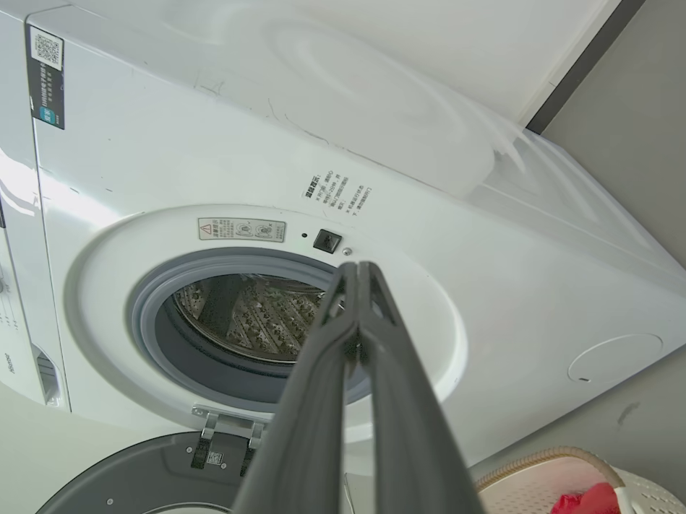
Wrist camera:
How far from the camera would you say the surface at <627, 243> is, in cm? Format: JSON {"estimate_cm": 40.9}
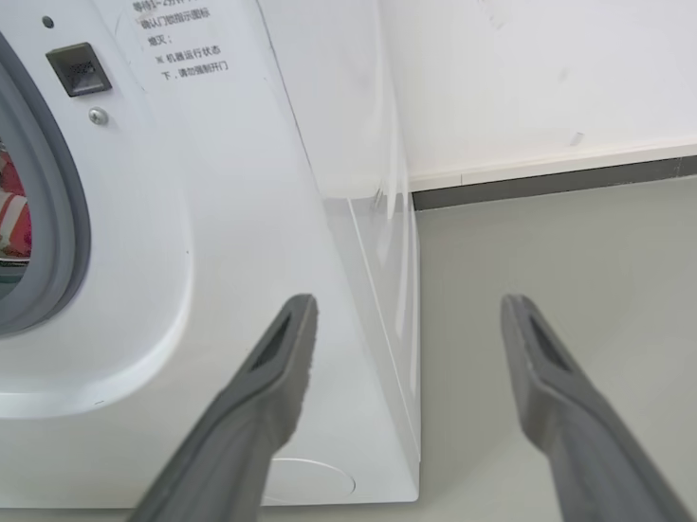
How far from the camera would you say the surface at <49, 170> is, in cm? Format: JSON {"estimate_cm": 27.3}
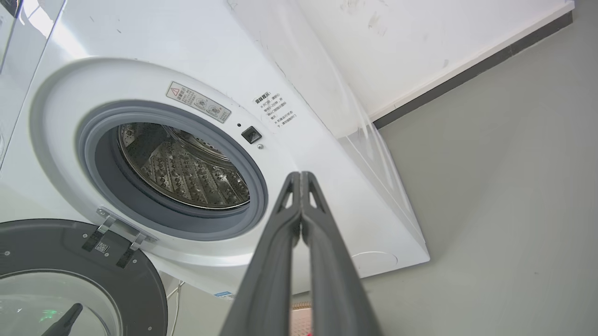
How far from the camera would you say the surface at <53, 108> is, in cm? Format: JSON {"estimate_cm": 32.4}
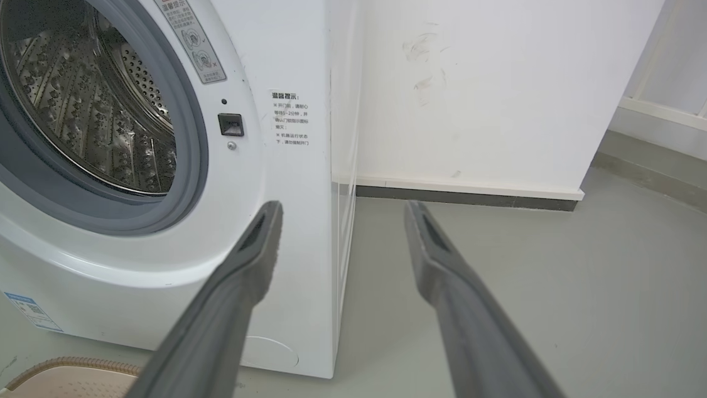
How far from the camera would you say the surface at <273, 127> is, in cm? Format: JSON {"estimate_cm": 26.7}
